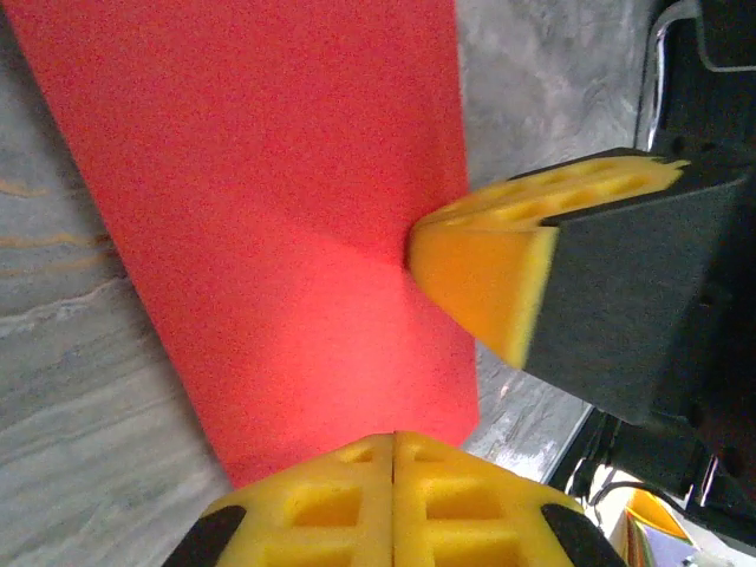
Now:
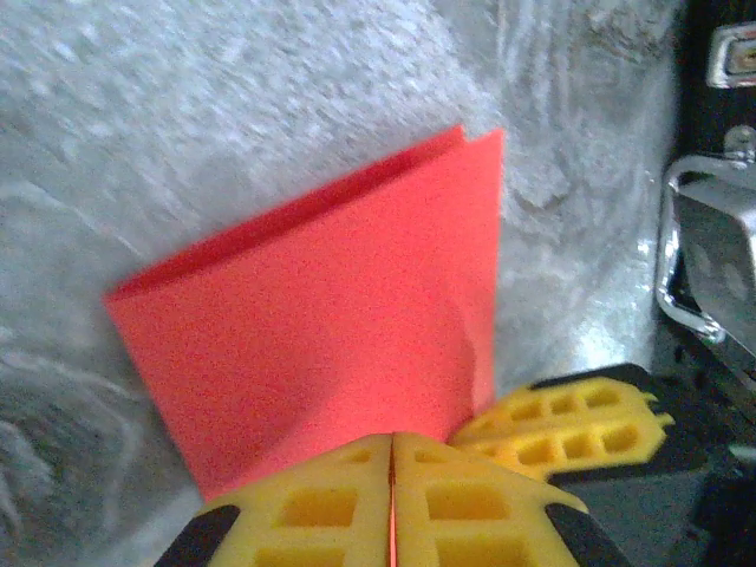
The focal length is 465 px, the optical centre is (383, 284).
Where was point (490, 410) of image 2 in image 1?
[464, 197]
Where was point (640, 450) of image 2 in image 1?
[654, 185]
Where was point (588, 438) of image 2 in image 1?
[586, 192]
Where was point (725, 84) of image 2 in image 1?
out of view
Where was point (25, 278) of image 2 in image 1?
out of view
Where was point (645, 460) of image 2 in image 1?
[662, 188]
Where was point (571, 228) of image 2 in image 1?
[558, 26]
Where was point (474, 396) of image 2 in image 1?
[446, 183]
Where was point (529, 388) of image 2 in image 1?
[510, 178]
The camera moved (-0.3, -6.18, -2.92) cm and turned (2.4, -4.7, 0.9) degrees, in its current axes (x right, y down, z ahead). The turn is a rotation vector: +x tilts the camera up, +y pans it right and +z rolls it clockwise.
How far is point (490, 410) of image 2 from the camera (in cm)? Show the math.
In image 1: (464, 197)
Lens distortion: small
Corrected for the turn = (464, 197) rotated by (-2.4, 4.7, -0.9) degrees = (502, 214)
Disparity in y = 214 - 410 = -196 px
Pixels from centre = 214 - 284 = -70 px
Depth = (focal length · move down - pixels from centre · move ahead) / disparity = (465 · (-6.18) - (-70) · (-2.92)) / (-196) = (-2873.7 - 204.4) / (-196) = -3078.1 / (-196) = 15.7 cm
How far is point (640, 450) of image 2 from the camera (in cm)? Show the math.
In image 1: (654, 185)
Lens distortion: small
Corrected for the turn = (654, 185) rotated by (-2.4, 4.7, -0.9) degrees = (704, 196)
Disparity in y = 196 - 450 = -254 px
Pixels from centre = 196 - 284 = -88 px
Depth = (focal length · move down - pixels from centre · move ahead) / disparity = (465 · (-6.18) - (-88) · (-2.92)) / (-254) = (-2873.7 - 256.96) / (-254) = -3130.66 / (-254) = 12.3 cm
